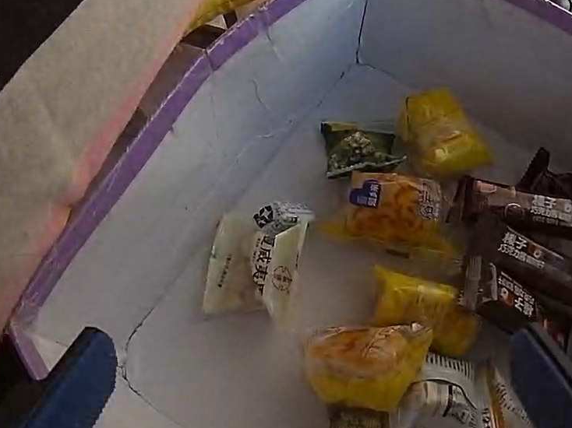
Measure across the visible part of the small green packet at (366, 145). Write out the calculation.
Physical size ≈ 5.0 cm
Opposite edges: (325, 151), (397, 142)
Apparent size = sqrt((397 - 325)^2 + (151 - 142)^2) = 73 px
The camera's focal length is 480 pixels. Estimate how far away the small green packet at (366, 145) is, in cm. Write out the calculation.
Distance = focal length * physical size / apparent size = 480 * 5.0 / 73 = 32.9 cm
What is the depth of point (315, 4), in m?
0.259
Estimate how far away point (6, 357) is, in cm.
14.8
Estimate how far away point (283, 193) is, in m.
0.305
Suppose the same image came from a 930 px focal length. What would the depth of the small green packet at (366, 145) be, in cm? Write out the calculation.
Distance = focal length * physical size / apparent size = 930 * 5.0 / 73 = 63.7 cm
